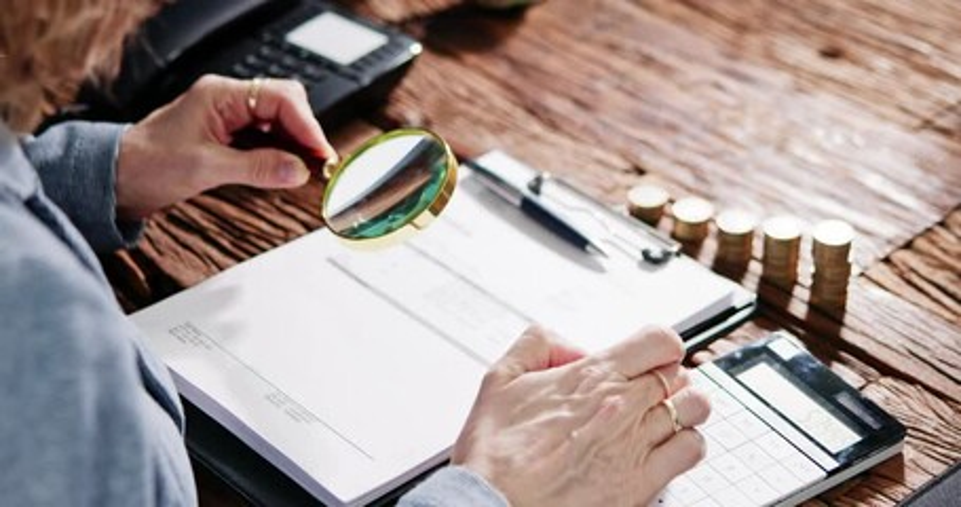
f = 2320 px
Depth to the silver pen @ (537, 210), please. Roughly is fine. about 1.6m
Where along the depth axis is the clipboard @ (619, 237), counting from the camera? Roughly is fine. about 1.6m
